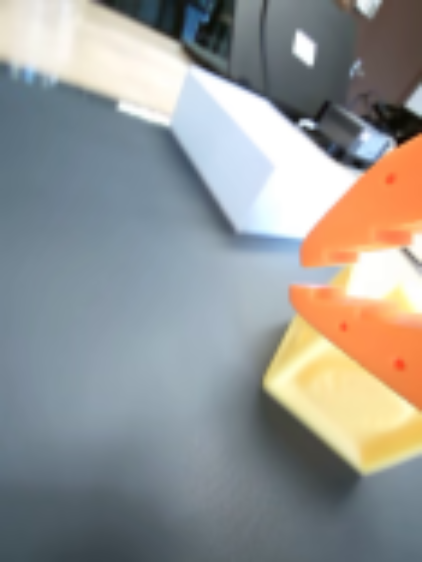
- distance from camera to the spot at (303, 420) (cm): 19.4
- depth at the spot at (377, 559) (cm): 15.8
